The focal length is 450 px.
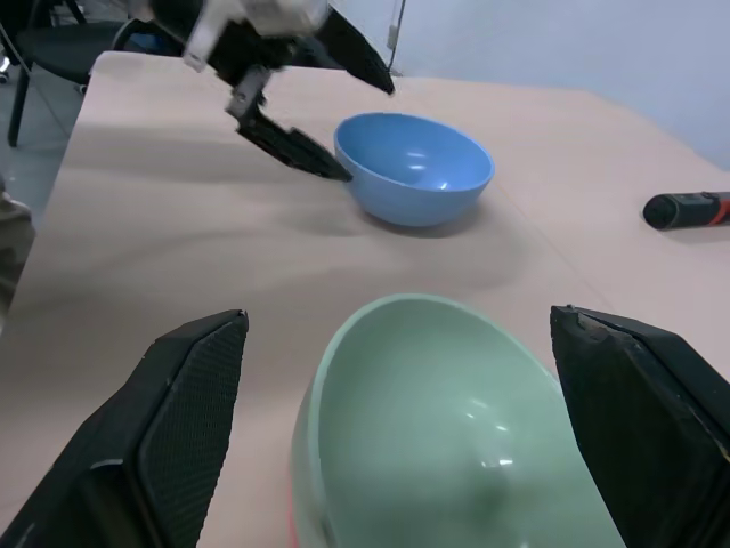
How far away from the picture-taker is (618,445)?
7.4cm

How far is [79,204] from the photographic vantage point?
0.328 m

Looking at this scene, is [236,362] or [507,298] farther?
[507,298]

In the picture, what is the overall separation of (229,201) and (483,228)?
0.215 metres

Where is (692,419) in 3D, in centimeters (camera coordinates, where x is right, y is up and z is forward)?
(4.5, -2.0, 6.0)

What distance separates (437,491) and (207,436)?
0.482ft

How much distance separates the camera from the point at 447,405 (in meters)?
0.206

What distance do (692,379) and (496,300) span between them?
270mm

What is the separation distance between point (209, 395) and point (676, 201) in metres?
0.495

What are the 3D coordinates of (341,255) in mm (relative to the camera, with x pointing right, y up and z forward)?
(-12, 13, 332)

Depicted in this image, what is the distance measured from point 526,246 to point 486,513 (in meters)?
0.255

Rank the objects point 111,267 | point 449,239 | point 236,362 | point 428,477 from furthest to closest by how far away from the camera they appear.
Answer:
1. point 449,239
2. point 111,267
3. point 428,477
4. point 236,362

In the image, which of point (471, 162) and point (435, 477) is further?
point (471, 162)

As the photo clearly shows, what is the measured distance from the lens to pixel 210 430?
77 millimetres

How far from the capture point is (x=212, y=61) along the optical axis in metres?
0.257

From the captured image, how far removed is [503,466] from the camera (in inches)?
7.67

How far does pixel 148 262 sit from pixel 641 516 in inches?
11.56

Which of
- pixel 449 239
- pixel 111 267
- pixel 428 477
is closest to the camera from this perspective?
pixel 428 477

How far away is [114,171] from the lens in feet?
1.189

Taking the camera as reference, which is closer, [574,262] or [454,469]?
[454,469]

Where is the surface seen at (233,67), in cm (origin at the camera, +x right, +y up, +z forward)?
(-7.4, 12.1, 26.4)

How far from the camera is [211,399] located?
0.259 ft

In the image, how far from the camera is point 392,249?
349 mm
